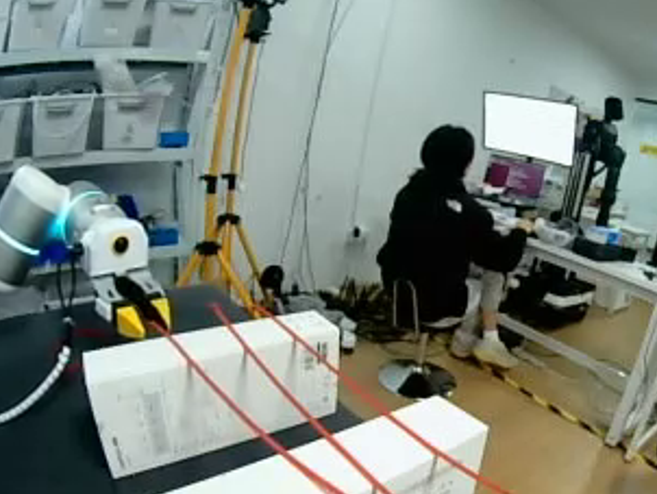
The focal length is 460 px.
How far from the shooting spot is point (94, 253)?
20.98 inches

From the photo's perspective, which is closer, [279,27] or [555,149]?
[555,149]

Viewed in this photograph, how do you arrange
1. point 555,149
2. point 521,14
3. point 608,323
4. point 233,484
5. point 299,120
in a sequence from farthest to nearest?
point 521,14
point 608,323
point 299,120
point 555,149
point 233,484

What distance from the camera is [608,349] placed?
261.9cm

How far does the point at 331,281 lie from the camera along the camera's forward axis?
10.362 ft

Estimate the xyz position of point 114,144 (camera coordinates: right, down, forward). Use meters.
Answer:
(-0.894, -0.426, 1.694)

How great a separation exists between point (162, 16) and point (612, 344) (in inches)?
131.81

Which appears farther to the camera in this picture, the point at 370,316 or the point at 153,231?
the point at 370,316

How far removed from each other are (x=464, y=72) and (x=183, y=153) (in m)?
2.386

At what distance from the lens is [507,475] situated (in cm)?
143.0

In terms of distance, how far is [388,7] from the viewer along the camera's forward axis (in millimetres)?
2822

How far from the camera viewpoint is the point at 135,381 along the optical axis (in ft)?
1.265

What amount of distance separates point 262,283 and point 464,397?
114.5cm

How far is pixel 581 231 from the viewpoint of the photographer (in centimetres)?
184.0

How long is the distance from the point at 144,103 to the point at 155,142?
0.599 feet

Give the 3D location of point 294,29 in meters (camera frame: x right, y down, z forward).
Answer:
(-0.284, -1.287, 2.543)

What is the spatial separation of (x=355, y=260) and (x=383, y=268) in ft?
4.361

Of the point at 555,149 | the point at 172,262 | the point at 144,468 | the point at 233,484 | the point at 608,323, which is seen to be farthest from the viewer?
the point at 608,323

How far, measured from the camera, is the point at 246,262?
9.070 ft

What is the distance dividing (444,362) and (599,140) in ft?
6.296

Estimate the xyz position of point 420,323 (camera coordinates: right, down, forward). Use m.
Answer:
(0.375, 0.310, 1.826)

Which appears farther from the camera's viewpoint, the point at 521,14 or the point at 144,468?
the point at 521,14

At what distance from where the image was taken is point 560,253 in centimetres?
172.5
